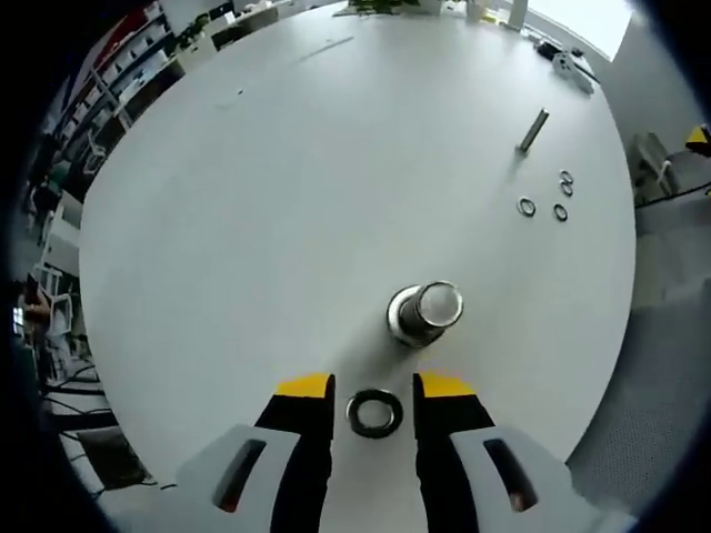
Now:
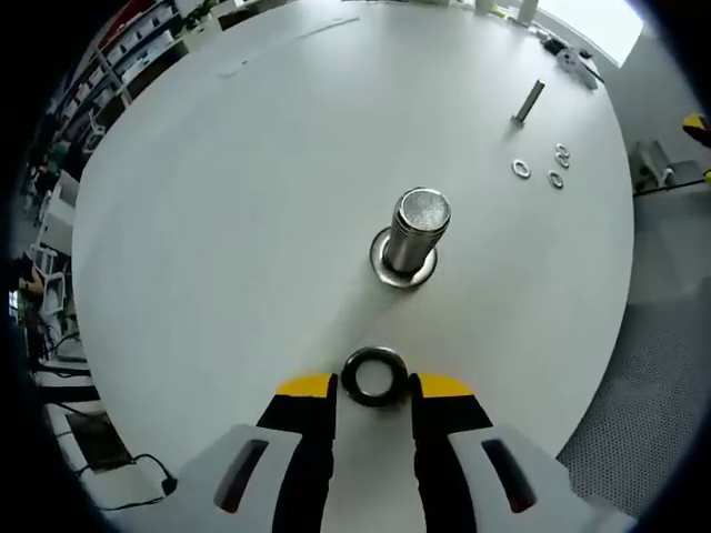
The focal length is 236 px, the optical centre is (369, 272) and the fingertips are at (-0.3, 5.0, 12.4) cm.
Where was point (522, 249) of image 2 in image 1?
[527, 289]
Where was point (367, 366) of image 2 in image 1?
[369, 405]
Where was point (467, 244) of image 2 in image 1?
[476, 282]
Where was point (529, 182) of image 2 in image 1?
[534, 219]
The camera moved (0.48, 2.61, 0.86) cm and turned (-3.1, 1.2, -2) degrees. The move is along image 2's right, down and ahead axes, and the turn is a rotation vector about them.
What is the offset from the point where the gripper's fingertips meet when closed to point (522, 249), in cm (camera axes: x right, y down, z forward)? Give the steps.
Same point in image 1: (527, 289)
Lens distortion: too large to triangulate
Depth by eye: about 14.4 cm
Right of the camera: about 11.1 cm
Down from the camera: about -1.7 cm
Offset = (right, down, depth) - fingertips = (11.1, -1.7, 14.4) - (-0.3, 5.0, 12.4) = (11.4, -6.7, 2.0) cm
Between the fingers? no
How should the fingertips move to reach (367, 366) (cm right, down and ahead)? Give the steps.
Same point in image 1: (369, 405)
Lens distortion: too large to triangulate
Depth by eye: about 12.8 cm
Right of the camera: about -0.1 cm
Down from the camera: about 5.4 cm
Offset = (right, down, depth) - fingertips = (-0.1, 5.4, 12.8) - (-0.3, 5.0, 12.4) = (0.2, 0.4, 0.4) cm
Between the fingers? yes
